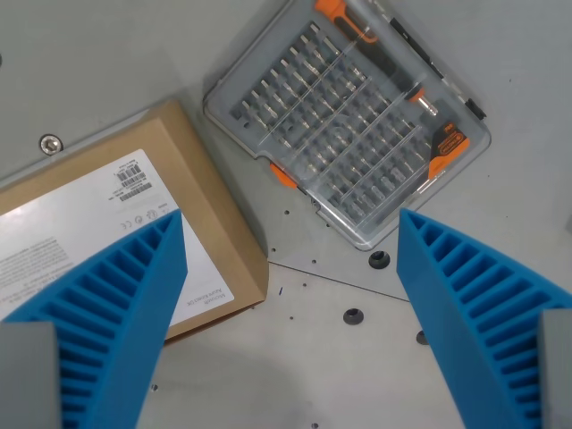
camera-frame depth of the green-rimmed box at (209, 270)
I can't see the green-rimmed box here.
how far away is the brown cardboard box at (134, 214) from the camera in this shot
36.9 centimeters
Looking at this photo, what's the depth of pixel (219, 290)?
39.5 centimeters
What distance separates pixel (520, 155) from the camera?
41.9 centimeters
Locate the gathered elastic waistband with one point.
I can't tell, because I don't see any gathered elastic waistband.
